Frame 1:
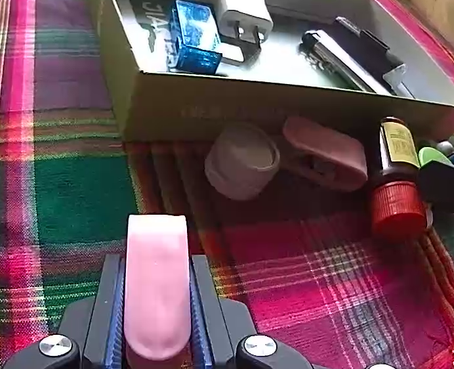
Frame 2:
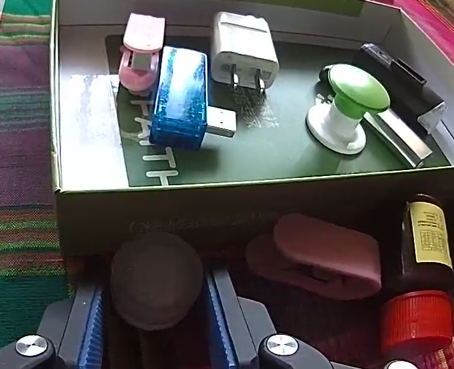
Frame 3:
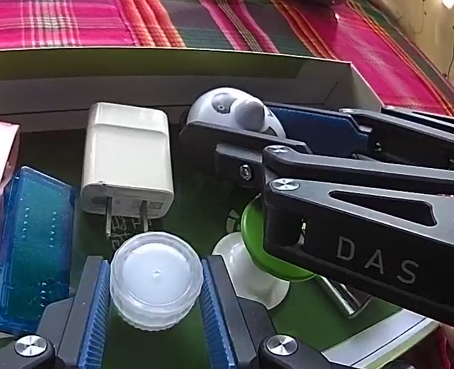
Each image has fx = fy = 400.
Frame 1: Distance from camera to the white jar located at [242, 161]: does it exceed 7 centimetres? Yes
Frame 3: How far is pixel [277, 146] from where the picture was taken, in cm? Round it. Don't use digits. Thirteen centimetres
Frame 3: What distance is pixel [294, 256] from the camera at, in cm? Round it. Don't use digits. Ten centimetres
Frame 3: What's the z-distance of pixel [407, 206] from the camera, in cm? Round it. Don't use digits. Nine centimetres
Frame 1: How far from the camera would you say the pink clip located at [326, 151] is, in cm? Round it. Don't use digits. Seventeen centimetres
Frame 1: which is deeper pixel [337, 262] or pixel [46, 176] Pixel [337, 262]
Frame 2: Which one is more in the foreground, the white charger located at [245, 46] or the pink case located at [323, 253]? The pink case
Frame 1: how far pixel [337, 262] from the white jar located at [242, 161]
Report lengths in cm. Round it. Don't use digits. Six centimetres
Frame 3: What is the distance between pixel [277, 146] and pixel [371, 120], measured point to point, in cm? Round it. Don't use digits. Six centimetres
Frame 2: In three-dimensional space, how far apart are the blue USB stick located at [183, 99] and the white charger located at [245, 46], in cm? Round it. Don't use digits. Five centimetres
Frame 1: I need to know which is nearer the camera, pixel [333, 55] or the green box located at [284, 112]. The green box located at [284, 112]
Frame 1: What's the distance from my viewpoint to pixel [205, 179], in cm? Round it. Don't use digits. Seventeen centimetres
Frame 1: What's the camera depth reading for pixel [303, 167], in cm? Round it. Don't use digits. Eighteen centimetres
